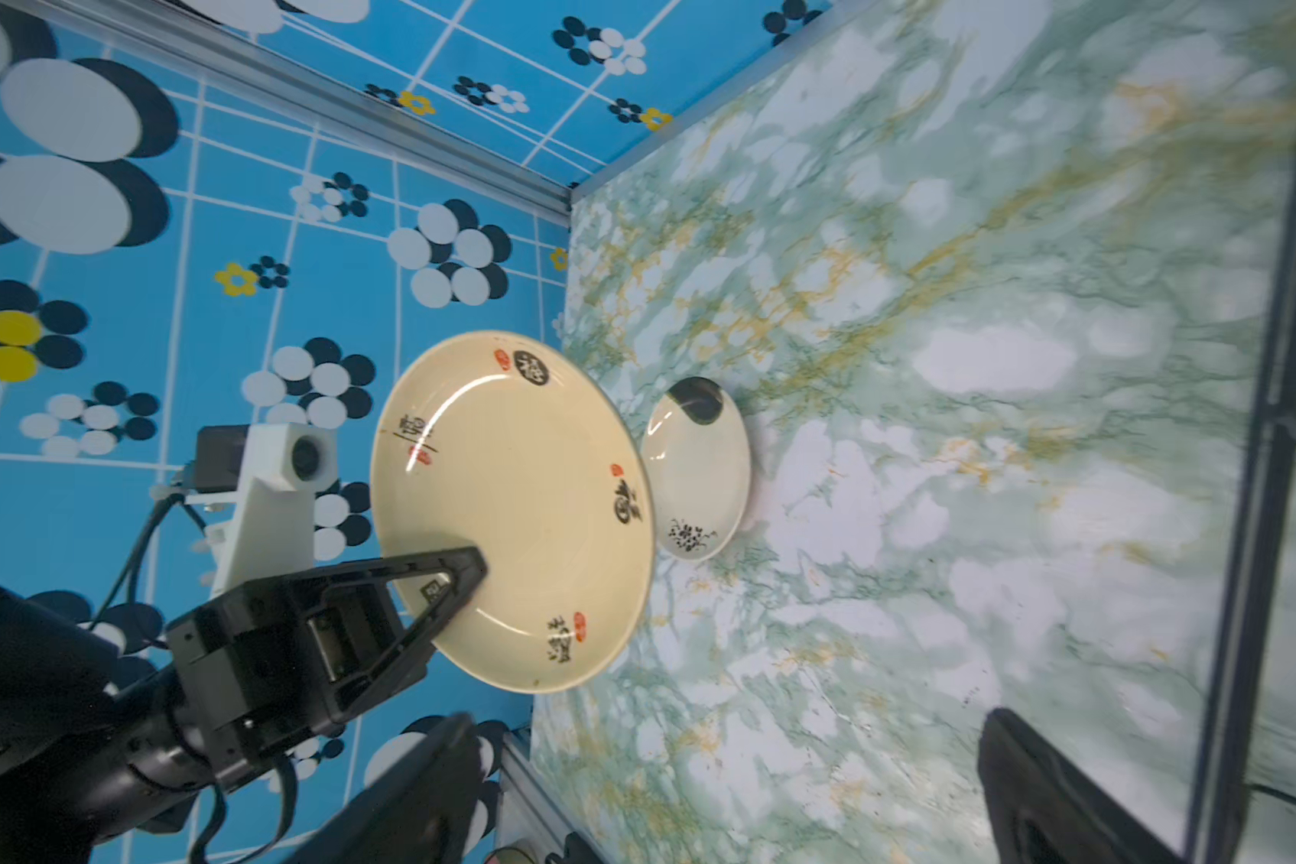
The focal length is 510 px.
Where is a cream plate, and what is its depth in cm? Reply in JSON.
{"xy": [505, 463], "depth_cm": 24.3}
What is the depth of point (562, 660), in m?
0.23
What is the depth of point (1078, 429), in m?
0.25
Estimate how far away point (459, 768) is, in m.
0.09
